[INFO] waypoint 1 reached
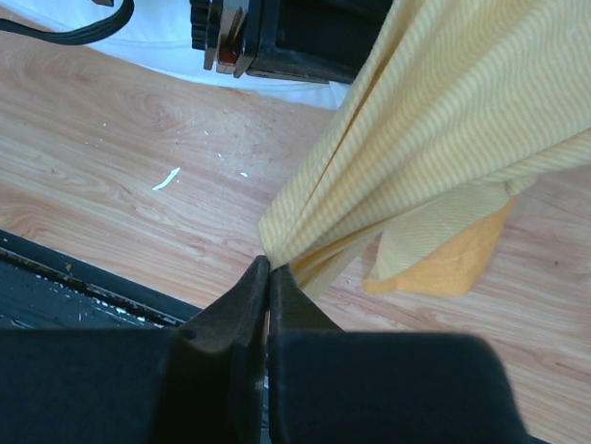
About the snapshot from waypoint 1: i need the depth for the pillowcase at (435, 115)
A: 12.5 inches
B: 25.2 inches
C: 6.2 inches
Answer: C: 6.2 inches
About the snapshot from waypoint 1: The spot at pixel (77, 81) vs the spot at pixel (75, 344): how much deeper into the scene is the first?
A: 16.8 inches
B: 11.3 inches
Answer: B: 11.3 inches
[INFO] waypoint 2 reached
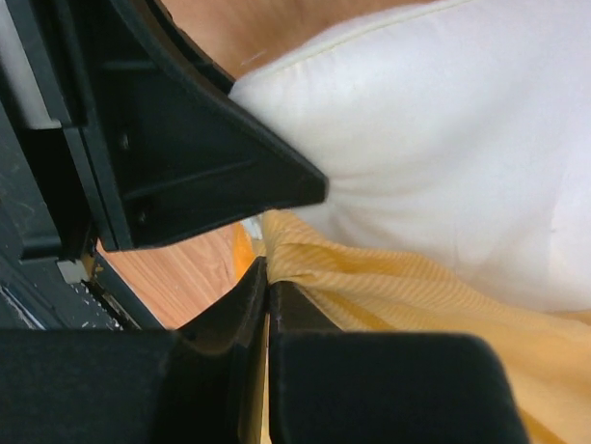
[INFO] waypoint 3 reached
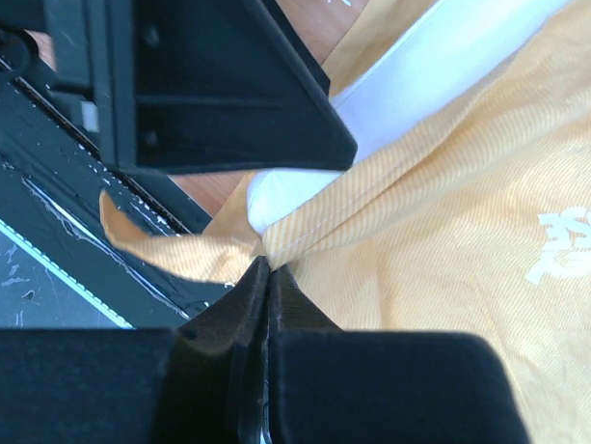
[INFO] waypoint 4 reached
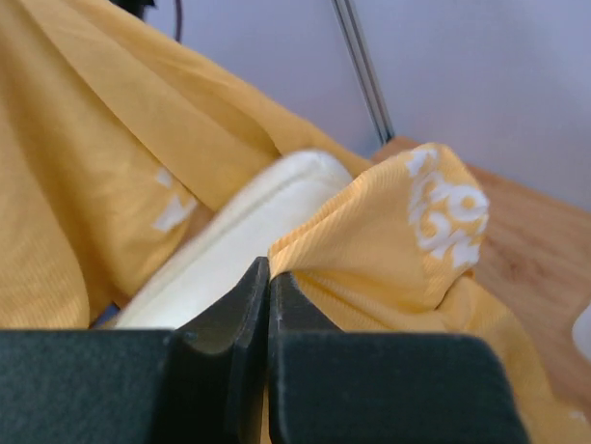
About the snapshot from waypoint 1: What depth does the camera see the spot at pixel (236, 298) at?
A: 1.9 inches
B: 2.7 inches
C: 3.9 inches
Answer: C: 3.9 inches
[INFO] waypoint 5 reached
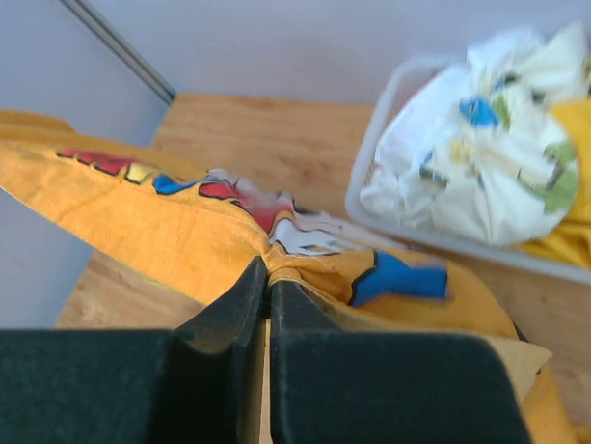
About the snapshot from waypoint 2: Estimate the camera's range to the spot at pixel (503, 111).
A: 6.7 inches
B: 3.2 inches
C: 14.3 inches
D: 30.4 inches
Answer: A: 6.7 inches
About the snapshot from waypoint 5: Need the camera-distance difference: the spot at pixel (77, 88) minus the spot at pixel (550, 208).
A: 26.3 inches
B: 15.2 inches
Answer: B: 15.2 inches
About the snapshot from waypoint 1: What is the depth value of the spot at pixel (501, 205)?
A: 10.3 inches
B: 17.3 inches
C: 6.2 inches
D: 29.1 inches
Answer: A: 10.3 inches
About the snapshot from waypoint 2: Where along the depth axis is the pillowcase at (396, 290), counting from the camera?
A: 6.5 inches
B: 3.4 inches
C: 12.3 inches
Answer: A: 6.5 inches
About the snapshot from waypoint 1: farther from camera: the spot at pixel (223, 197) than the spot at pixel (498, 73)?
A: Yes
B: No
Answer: A: Yes
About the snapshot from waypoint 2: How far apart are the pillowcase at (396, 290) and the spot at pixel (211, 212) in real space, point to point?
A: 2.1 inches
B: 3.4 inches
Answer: B: 3.4 inches
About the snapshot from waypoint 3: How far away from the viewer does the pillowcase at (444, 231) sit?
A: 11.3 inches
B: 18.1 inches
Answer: A: 11.3 inches
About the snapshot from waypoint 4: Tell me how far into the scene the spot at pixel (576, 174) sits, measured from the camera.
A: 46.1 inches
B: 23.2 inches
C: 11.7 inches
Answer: B: 23.2 inches
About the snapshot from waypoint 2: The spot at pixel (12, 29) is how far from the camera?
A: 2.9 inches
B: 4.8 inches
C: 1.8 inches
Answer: A: 2.9 inches
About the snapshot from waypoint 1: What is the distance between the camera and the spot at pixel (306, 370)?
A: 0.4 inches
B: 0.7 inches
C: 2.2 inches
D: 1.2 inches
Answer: D: 1.2 inches
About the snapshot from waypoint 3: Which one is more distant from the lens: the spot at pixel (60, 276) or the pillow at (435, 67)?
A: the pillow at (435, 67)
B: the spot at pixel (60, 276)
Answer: B: the spot at pixel (60, 276)
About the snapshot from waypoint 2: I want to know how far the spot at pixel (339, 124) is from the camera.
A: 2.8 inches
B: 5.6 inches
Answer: B: 5.6 inches
